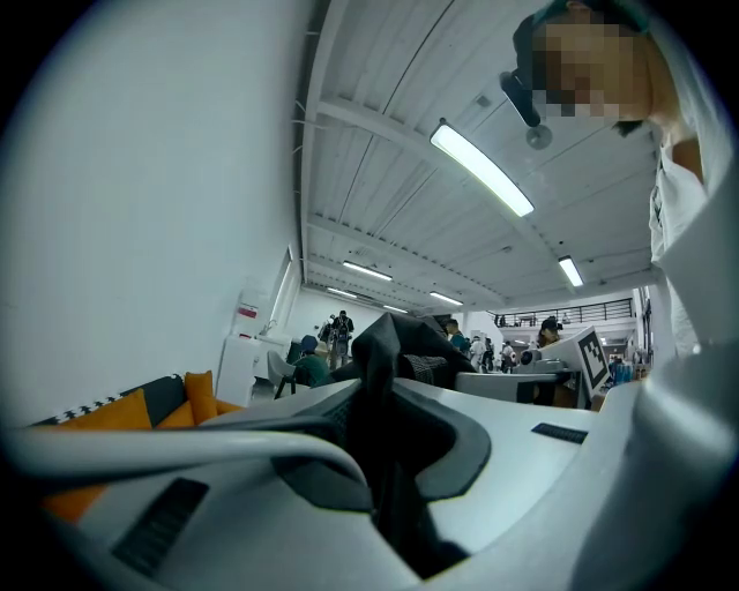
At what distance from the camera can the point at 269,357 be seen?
1.484 m

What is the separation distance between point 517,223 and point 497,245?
0.832 metres

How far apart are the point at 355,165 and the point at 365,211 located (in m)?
0.803

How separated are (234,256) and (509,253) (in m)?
3.688

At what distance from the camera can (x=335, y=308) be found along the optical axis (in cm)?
551.1

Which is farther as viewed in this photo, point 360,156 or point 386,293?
point 386,293

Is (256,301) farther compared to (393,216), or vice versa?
(393,216)

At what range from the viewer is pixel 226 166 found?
649mm

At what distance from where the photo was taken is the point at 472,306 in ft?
14.469

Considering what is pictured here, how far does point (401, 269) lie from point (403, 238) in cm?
118.9

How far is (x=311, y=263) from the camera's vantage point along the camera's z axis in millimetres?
4582

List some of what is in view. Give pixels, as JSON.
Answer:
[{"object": "dark cloth", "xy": [398, 342]}]

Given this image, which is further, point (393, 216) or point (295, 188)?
point (393, 216)

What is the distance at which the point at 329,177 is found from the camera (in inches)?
75.61

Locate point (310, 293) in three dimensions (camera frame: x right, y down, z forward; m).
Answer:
(-1.899, 0.021, 5.311)

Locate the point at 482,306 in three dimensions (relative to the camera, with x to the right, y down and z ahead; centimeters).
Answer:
(305.4, 36.7, 429.0)

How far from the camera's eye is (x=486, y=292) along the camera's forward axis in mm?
3894

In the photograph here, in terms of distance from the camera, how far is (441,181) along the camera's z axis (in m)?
1.659
